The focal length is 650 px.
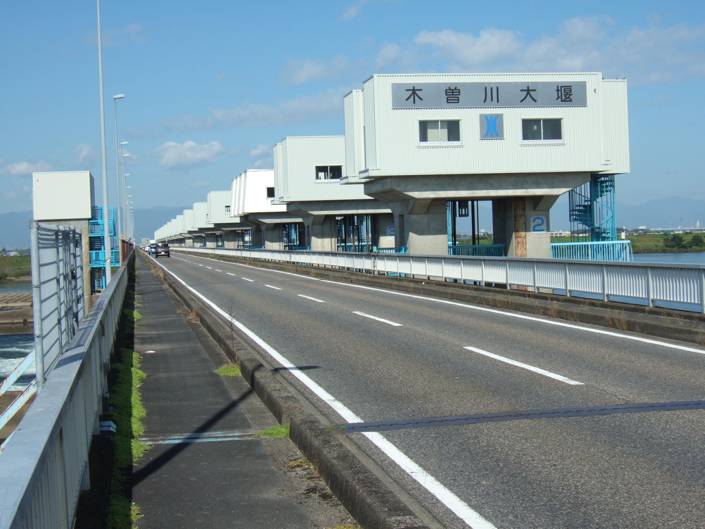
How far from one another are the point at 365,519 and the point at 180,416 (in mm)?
3684

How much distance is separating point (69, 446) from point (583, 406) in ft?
16.7

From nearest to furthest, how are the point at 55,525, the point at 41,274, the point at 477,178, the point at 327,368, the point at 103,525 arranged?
1. the point at 55,525
2. the point at 103,525
3. the point at 41,274
4. the point at 327,368
5. the point at 477,178

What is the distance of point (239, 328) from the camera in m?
13.9

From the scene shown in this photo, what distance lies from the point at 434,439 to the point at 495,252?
2907 cm

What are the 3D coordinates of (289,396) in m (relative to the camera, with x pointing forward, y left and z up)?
(7.16, 0.69, -1.45)

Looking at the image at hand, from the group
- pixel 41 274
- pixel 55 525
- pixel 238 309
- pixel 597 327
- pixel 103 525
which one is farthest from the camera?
pixel 238 309

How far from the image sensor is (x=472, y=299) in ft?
59.6

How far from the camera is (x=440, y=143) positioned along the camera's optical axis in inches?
1198

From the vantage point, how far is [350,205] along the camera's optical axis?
52.8 metres

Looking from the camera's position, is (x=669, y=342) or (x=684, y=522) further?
(x=669, y=342)

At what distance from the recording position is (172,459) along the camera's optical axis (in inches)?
223

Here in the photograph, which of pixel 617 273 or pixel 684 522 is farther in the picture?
pixel 617 273

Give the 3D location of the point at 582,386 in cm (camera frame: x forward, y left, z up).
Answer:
(773, -273, -145)

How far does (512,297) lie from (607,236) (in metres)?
19.2

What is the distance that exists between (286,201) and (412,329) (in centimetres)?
4139

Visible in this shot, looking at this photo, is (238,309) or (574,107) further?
(574,107)

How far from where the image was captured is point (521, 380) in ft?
26.8

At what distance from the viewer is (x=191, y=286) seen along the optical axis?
28172 millimetres

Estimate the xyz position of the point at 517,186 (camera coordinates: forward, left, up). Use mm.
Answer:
(31766, -8083, 3799)

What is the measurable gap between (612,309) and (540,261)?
3.34 m

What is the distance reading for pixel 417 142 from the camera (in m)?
30.2

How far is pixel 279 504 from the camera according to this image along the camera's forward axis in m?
4.63
